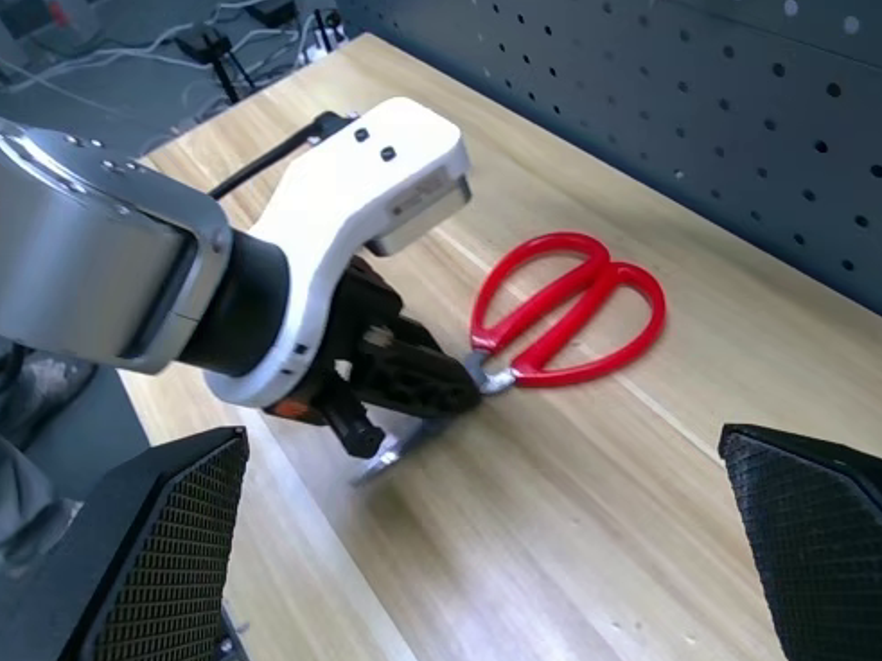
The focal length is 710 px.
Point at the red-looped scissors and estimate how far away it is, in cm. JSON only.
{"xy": [595, 275], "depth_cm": 34.7}
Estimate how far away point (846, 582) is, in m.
0.075
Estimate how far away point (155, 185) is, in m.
0.206
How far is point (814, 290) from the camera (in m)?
0.310
